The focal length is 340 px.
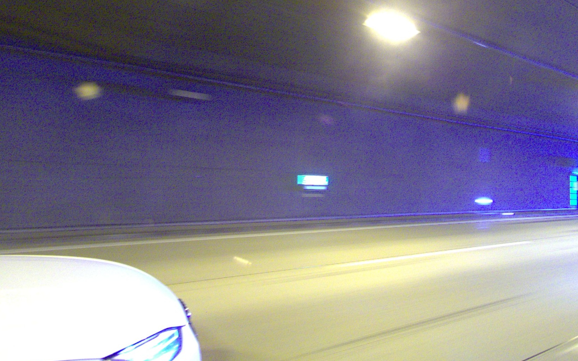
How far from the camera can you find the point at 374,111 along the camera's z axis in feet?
45.0

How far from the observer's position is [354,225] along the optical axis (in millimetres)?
11019

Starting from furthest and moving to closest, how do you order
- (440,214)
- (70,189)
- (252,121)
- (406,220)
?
(440,214) → (406,220) → (252,121) → (70,189)

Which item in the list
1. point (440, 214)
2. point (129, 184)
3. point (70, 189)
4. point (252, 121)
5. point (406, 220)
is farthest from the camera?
point (440, 214)

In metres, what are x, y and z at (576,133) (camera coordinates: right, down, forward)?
(18.01, -2.79, 21.20)

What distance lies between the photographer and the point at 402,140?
14414mm

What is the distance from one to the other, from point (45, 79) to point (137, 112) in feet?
6.95

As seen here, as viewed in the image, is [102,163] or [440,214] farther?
[440,214]

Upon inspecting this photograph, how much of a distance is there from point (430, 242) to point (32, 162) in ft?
32.1

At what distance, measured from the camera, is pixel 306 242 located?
8.10m

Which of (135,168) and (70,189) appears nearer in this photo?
(70,189)

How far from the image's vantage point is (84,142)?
8808 mm

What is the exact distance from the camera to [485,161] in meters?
17.3

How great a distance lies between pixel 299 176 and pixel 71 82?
7.04 meters

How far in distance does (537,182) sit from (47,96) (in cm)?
2309

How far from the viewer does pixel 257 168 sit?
1116 centimetres

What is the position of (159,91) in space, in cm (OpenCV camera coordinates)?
(-364, -243, 977)

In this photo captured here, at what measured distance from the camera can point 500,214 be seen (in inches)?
630

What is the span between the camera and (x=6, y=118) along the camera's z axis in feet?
26.4

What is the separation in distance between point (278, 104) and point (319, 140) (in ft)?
6.37

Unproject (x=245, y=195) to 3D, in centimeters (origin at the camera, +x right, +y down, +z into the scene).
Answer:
(-139, 45, 1091)

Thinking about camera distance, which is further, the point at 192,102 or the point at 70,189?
the point at 192,102

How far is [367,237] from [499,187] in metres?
12.7
